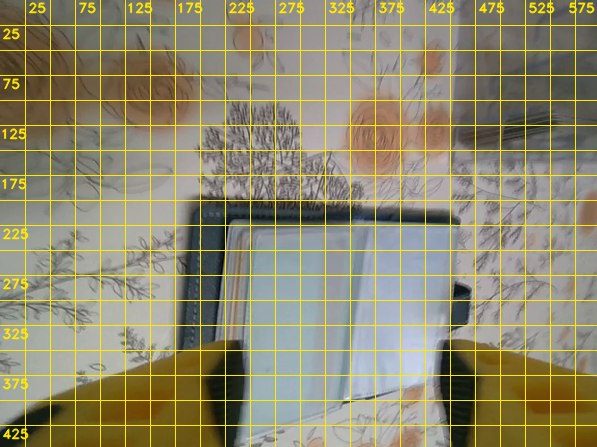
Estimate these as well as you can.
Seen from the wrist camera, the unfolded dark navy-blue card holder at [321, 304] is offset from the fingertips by 8 millimeters to the left.
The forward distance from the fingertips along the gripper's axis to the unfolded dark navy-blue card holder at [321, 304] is 78 millimeters.
